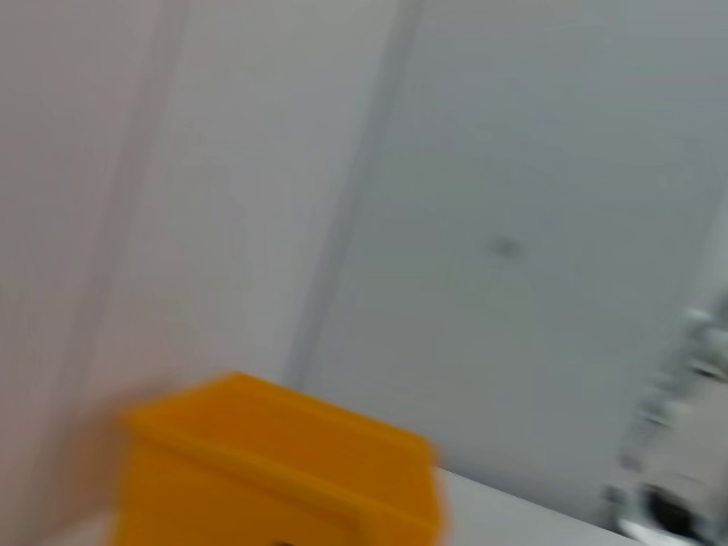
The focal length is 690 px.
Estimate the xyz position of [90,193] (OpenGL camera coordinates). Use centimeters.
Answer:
(-17.1, 5.3, -45.0)

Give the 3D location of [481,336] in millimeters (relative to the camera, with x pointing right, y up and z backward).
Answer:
(157, -76, -871)

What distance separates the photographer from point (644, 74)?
30.70 inches

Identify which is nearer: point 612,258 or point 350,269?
point 612,258

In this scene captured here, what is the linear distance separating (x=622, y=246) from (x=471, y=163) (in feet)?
0.667

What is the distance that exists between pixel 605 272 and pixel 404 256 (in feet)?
0.809

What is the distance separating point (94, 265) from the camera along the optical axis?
47.6cm

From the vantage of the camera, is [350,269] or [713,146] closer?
[713,146]

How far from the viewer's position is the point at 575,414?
0.838 m

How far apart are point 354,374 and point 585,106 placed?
44.8 centimetres

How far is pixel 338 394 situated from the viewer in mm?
959

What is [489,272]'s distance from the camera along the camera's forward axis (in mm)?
860

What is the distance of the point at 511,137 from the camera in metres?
0.841

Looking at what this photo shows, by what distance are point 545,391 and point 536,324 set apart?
8.3cm

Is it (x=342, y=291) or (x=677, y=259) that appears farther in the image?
(x=342, y=291)

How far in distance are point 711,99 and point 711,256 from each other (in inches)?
6.69

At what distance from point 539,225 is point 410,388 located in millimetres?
272

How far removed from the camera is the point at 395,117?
2.934ft

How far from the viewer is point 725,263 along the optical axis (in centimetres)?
75.7

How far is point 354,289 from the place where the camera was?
0.936 meters

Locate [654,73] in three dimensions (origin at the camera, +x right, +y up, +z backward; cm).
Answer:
(33.0, 22.5, -77.5)
